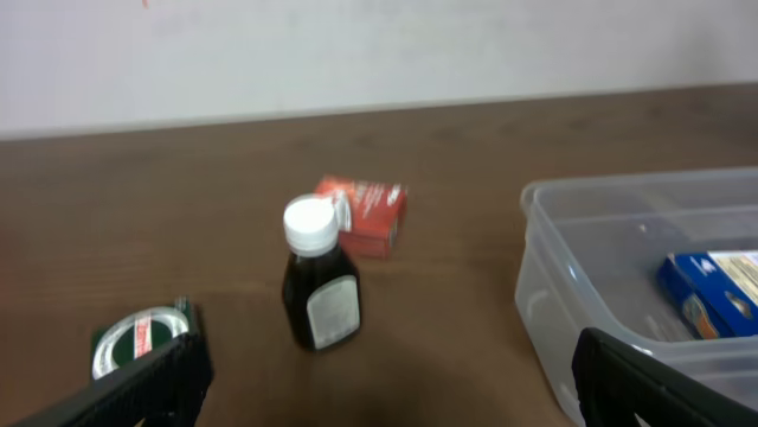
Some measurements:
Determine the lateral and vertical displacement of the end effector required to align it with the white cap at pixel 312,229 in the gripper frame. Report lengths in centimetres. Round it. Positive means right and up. (-4, -3)
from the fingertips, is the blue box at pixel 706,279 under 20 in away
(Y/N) Y
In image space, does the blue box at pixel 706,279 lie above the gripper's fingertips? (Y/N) Y
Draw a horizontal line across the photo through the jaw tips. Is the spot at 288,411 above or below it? below
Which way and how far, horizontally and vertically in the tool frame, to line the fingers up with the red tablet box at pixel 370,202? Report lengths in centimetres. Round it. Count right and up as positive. (-1, -7)
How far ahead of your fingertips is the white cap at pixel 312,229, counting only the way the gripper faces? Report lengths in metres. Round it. 0.11
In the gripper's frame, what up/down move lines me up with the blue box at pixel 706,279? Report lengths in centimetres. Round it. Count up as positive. -9
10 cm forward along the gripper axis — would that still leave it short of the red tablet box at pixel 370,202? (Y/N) Y
